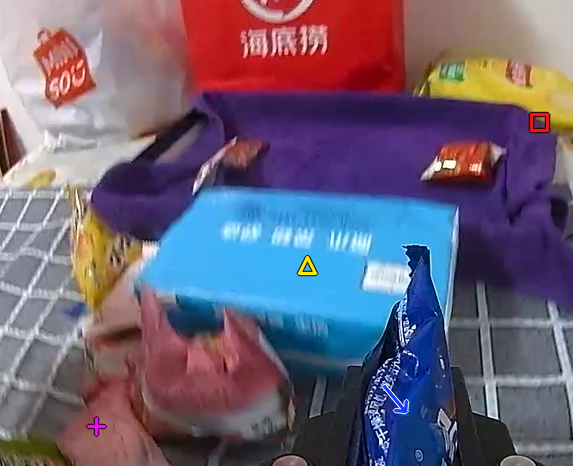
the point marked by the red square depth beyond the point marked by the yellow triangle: 149 millimeters
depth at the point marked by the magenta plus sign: 196 millimeters
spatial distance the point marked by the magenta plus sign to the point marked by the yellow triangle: 132 millimeters
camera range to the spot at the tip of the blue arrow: 73 millimeters
